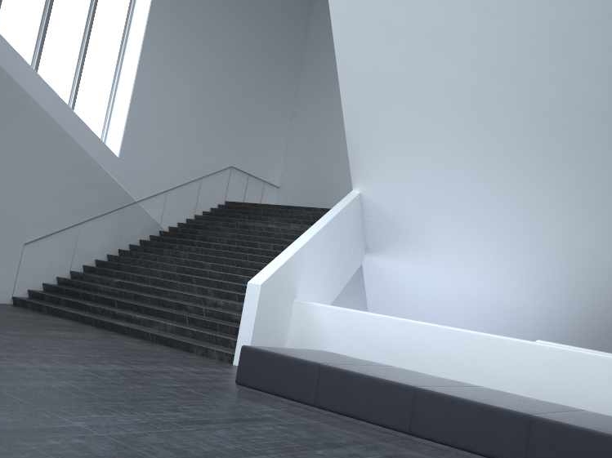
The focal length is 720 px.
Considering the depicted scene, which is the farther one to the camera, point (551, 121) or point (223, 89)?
point (223, 89)

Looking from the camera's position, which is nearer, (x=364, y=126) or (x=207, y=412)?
(x=207, y=412)

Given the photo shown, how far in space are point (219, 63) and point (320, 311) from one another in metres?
11.2

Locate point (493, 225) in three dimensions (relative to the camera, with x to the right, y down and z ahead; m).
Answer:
(3.68, -0.06, 14.04)

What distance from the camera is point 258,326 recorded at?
11.3 metres

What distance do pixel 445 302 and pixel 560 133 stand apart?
693 cm

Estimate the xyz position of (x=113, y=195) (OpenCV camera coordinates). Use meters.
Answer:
(-4.68, -0.83, 17.96)

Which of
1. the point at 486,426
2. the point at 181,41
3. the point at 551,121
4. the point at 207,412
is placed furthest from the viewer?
the point at 181,41

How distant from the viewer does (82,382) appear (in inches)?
299

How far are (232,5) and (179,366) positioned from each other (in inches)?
567

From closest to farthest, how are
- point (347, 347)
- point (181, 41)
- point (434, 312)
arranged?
point (347, 347) → point (434, 312) → point (181, 41)

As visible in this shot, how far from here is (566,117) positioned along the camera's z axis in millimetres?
10958

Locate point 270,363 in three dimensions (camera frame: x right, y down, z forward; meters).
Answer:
(-0.38, 1.46, 7.97)

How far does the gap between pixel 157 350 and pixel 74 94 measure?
8.13 m

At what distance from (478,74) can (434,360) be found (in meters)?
4.67

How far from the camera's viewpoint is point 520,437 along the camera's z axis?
239 inches

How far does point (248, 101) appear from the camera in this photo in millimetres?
23135

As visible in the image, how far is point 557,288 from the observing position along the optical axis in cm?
1392

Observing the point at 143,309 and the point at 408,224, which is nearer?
the point at 143,309

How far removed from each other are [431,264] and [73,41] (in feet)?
32.0

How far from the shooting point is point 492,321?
16408mm

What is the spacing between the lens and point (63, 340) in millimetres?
10777

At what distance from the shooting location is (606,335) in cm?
1381
